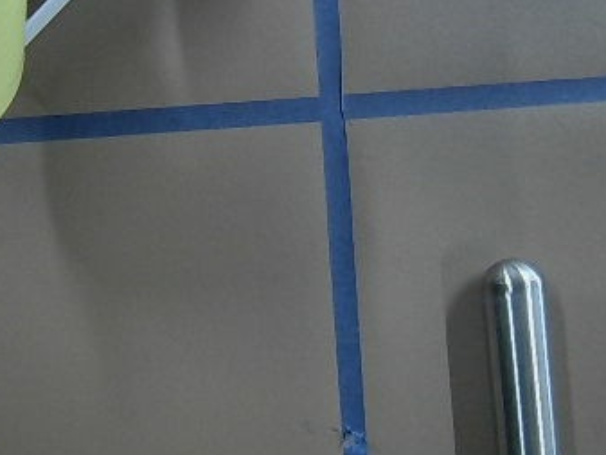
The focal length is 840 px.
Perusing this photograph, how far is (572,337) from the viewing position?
0.34 meters

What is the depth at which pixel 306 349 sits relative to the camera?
33.2 cm

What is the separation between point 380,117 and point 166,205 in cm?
9.1

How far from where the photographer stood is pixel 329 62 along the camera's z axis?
331 mm

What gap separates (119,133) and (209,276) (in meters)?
0.07

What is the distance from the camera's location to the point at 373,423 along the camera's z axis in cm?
33.5

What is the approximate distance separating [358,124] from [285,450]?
0.13m

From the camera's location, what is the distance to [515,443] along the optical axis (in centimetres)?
32.5

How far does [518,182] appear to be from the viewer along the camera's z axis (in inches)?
13.30

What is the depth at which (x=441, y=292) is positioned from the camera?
0.34 metres

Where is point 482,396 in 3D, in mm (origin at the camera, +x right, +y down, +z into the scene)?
(72, 68, 338)

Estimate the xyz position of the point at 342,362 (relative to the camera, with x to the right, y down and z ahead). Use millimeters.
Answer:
(16, 54, 333)

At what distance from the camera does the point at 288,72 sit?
1.083 feet

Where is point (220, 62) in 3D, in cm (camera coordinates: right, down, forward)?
(-3.2, -6.4, 32.8)

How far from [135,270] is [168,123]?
0.06 meters

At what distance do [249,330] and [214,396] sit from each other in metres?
0.03

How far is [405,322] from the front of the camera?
335 mm

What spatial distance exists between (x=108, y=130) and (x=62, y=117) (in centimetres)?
1.9
